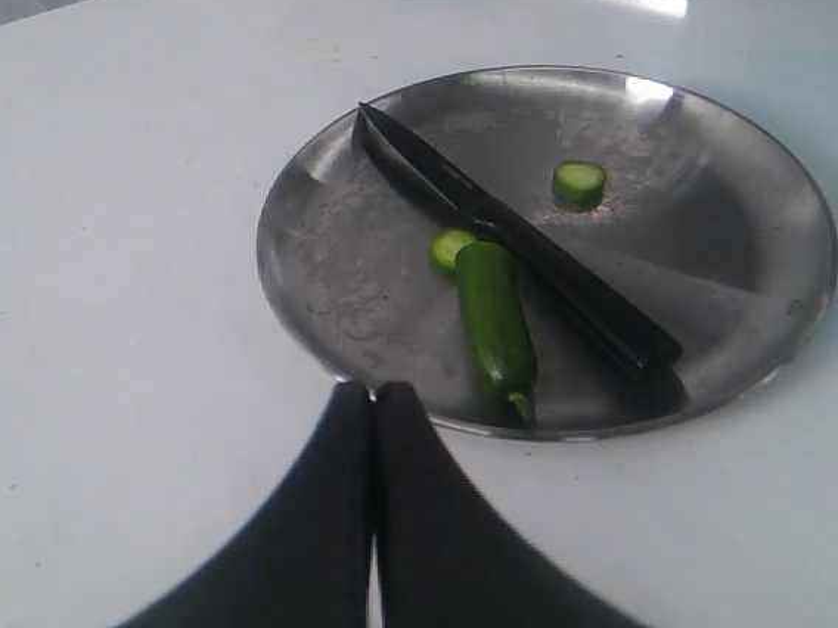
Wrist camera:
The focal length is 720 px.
Planning a pinch grasp on the vegetable: how wide is it? Use cm. -> 2.4 centimeters
What's the depth of the vegetable in this frame? Use cm. -> 28.0 centimeters
Estimate depth: the plate. Use cm. -> 32.8 centimeters
